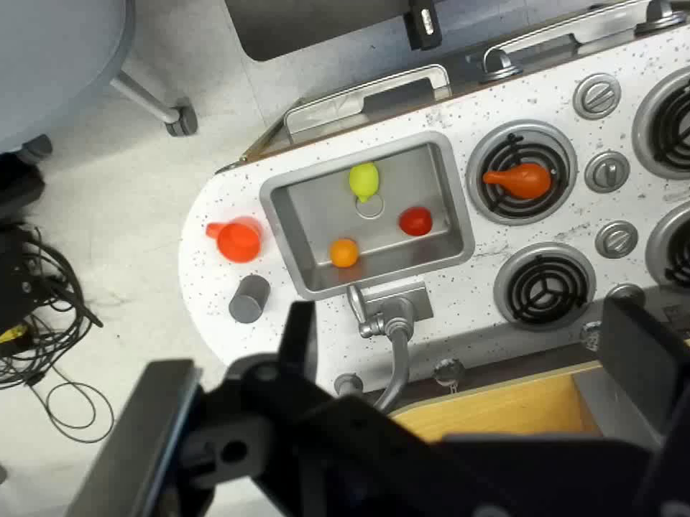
i need the depth for the red fruit at x=415, y=221
[centimetres] Answer: 72.4 centimetres
How far off is the spot at x=614, y=490 from whoever took this picture in centimetres? Answer: 8.2 centimetres
How far is the faucet at x=399, y=323 from where the picture was taken in centimetres? Answer: 66.0 centimetres
